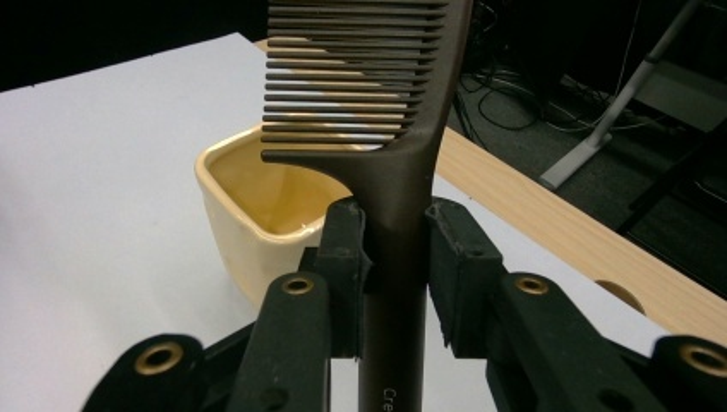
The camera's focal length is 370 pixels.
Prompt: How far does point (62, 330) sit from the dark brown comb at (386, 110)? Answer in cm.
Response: About 26.5 centimeters, straight-line.

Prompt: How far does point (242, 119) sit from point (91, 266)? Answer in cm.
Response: About 20.0 centimeters, straight-line.

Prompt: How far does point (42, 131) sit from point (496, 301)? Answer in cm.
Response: About 44.6 centimeters, straight-line.

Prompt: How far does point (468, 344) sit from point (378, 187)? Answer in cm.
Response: About 4.2 centimeters, straight-line.

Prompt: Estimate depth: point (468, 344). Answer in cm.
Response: 7.8 centimeters from the camera.

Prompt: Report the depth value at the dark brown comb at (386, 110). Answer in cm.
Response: 9.4 centimeters, roughly.

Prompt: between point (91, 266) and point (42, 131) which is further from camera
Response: Point (42, 131) is the more distant one.

